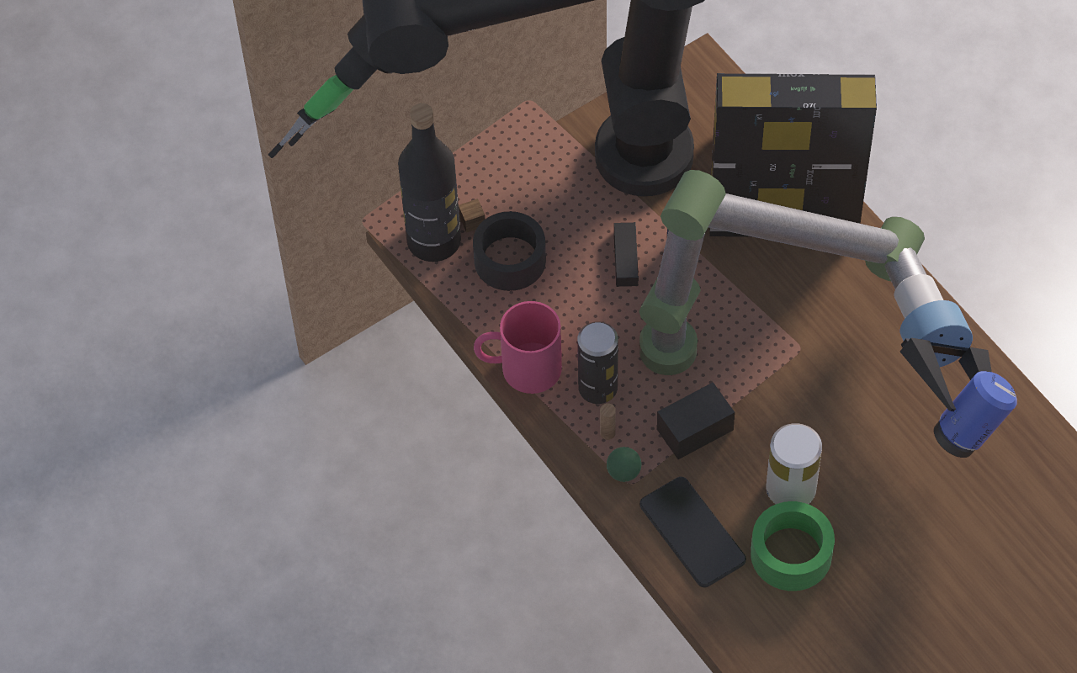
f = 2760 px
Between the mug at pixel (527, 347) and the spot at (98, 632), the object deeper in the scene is the spot at (98, 632).
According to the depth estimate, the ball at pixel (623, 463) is three hundred sixty-one centimetres from the camera.
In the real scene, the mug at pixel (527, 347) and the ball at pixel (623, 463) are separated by twenty-four centimetres, point to point.
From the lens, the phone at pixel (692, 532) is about three hundred fifty-nine centimetres away.
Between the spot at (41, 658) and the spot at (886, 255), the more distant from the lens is the spot at (41, 658).
